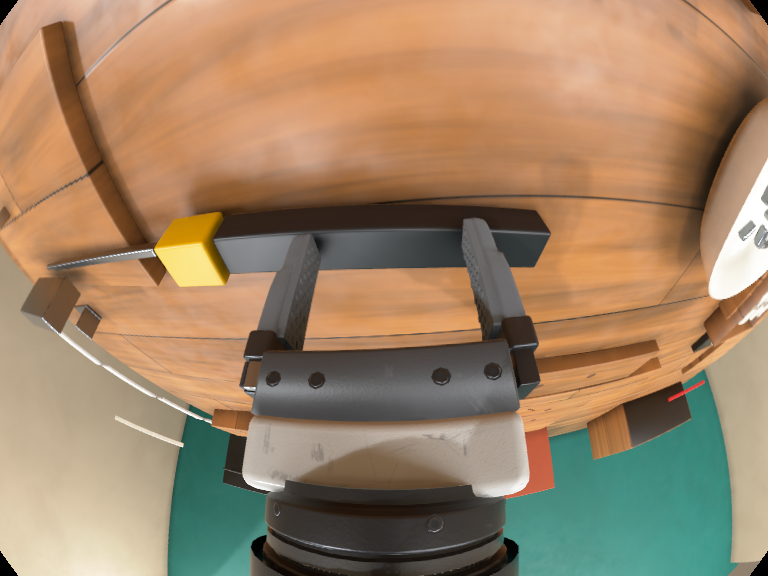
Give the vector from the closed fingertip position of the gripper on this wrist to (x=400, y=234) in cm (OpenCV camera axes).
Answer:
(0.6, -0.2, 0.1)

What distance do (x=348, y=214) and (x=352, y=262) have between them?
0.97 inches

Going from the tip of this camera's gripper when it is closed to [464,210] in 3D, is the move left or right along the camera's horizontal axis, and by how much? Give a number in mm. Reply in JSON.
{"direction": "right", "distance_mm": 40}

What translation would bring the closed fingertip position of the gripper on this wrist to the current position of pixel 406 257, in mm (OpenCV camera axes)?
(10, 8, 13)

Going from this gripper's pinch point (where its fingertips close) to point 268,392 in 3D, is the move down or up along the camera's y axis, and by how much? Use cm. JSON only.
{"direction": "down", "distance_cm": 5.1}

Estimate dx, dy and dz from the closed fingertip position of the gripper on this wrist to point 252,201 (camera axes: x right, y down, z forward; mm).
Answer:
(-77, -26, 15)

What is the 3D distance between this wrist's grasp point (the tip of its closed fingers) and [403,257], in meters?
0.02

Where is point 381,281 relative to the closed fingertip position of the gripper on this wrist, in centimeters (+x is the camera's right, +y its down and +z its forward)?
(-0.4, 1.8, 6.8)

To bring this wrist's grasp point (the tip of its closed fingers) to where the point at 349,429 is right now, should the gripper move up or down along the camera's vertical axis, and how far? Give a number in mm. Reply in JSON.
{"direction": "down", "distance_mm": 55}

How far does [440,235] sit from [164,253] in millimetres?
148

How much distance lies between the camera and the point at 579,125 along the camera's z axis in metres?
0.10

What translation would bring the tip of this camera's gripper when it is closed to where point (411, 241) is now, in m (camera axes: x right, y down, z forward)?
(0.011, 0.001, 0.005)

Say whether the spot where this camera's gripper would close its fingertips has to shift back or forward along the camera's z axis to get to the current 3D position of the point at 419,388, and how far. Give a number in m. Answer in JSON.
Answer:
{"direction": "back", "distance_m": 0.065}

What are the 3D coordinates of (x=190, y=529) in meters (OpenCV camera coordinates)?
(-1.103, 1.376, 0.891)

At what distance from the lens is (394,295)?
0.21 m

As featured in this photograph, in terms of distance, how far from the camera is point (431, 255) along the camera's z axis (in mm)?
141

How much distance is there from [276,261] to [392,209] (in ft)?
0.22

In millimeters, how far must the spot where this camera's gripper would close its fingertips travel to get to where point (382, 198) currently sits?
29

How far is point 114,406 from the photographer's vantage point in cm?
85.2

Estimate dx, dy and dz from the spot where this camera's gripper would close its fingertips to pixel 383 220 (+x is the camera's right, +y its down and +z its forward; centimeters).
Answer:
(-0.2, -0.9, 0.2)
